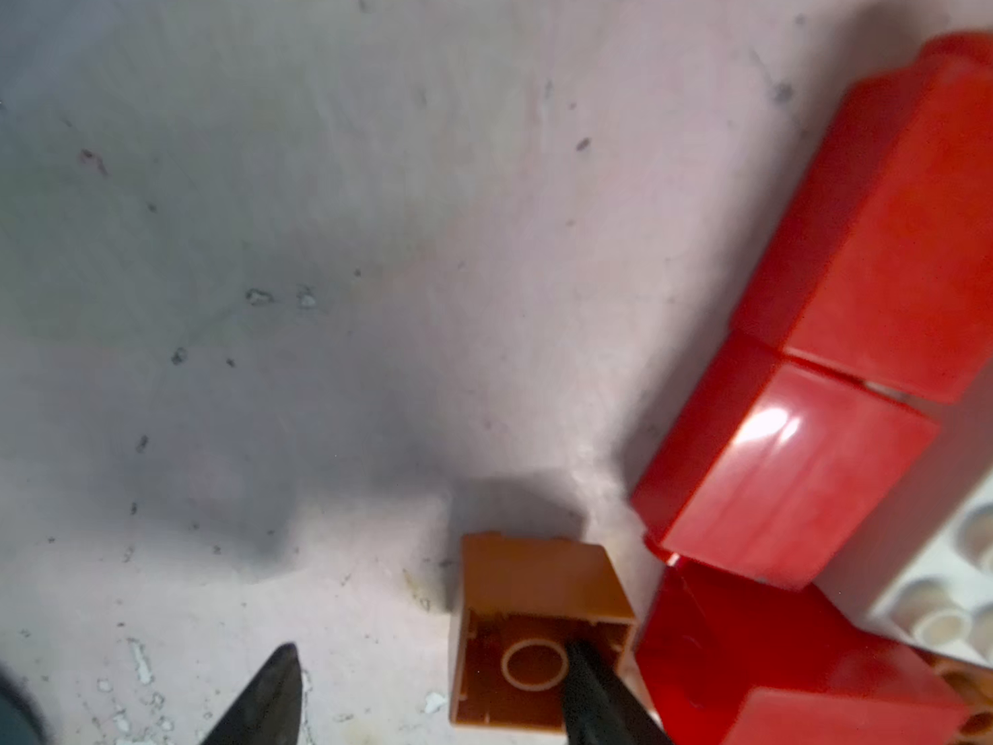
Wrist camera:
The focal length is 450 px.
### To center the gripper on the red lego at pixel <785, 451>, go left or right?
right

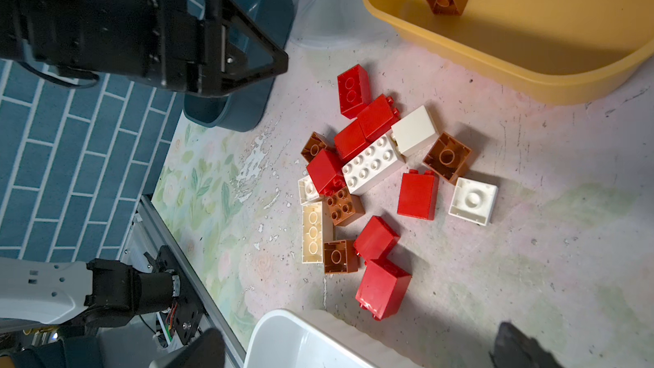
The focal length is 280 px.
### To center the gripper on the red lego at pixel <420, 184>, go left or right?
right

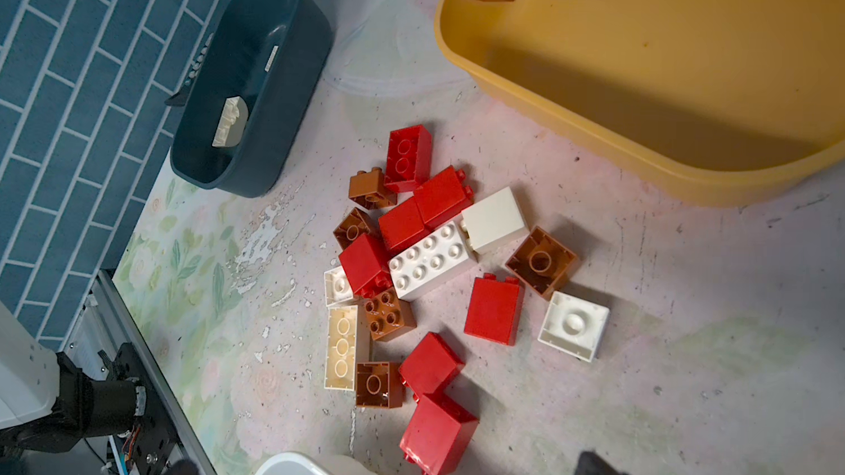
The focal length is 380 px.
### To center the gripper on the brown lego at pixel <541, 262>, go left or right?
right

